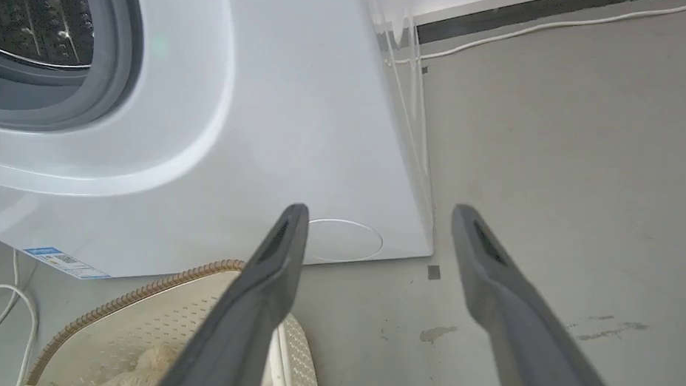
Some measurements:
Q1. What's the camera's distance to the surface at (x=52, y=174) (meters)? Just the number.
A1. 0.420

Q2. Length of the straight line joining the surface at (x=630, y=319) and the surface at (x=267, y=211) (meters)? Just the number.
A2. 0.428

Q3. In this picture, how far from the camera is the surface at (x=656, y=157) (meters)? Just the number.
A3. 0.474

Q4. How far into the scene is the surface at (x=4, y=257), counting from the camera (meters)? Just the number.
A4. 0.832

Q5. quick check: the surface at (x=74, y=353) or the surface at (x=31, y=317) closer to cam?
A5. surface at (x=74, y=353)

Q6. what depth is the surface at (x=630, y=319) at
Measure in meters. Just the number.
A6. 0.379

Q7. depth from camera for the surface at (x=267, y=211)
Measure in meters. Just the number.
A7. 0.410

